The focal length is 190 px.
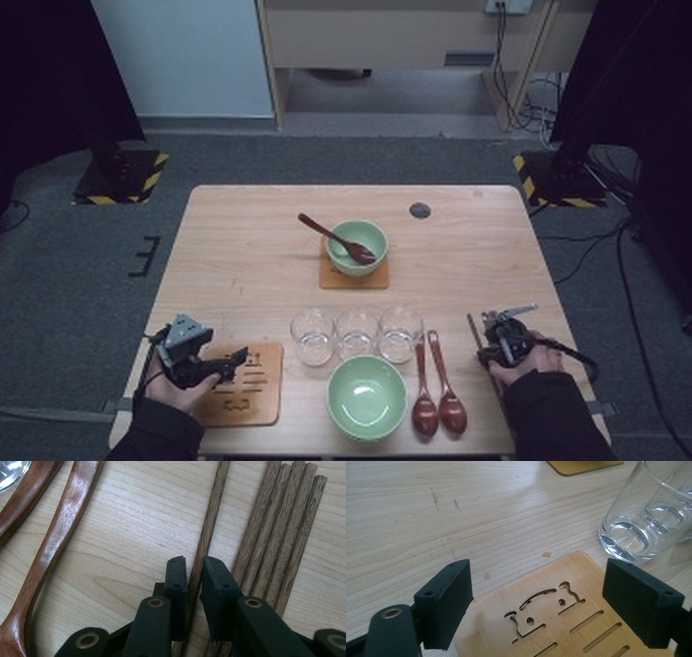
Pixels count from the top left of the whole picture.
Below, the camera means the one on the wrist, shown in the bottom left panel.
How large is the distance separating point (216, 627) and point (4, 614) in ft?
0.40

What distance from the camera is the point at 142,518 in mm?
119

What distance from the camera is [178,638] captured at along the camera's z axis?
0.249 ft

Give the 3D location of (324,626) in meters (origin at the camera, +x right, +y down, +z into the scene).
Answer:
(0.088, 0.039, 0.108)

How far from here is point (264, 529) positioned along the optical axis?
11.1cm

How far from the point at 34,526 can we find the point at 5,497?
1.12 inches

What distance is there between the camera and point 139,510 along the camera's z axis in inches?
4.70

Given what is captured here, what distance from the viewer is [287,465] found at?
0.11 m

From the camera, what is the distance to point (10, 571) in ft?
0.38

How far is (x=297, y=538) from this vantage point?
0.358 ft

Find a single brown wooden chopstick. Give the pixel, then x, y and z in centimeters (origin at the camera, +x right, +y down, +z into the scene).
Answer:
[209, 525], at (2.2, -2.0, 11.6)

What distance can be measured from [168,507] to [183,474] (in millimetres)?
24

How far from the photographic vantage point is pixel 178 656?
0.11m

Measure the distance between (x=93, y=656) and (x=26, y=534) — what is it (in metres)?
0.10

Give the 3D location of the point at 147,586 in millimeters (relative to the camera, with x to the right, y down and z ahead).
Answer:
(-15, 16, 113)
